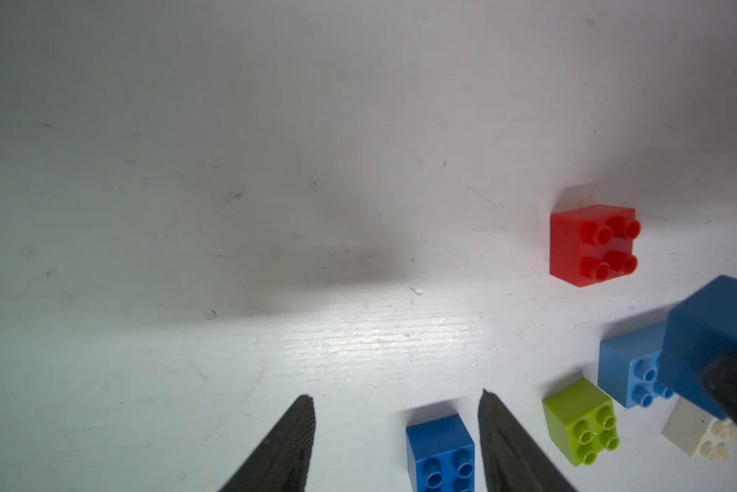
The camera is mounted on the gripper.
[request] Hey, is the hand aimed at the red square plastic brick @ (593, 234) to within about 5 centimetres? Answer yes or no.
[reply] No
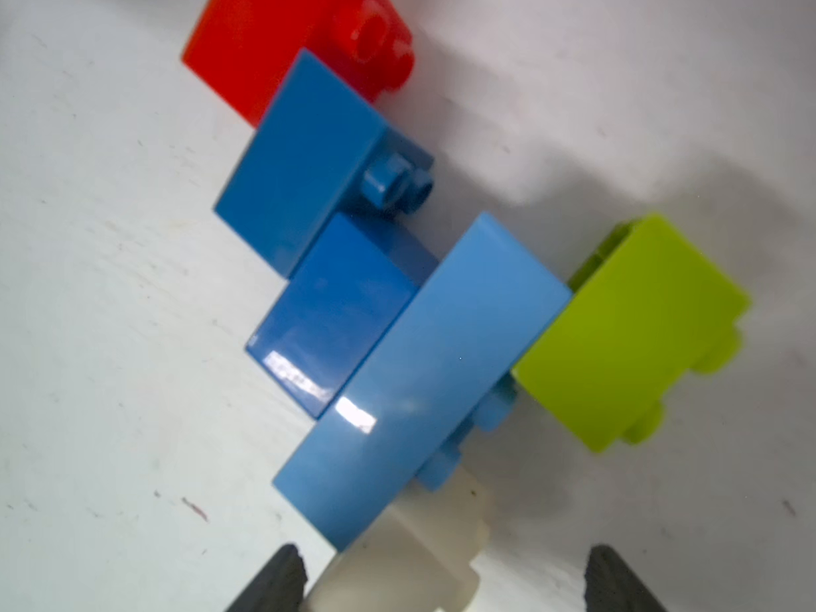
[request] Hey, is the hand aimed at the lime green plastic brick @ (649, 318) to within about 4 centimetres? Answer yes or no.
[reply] No
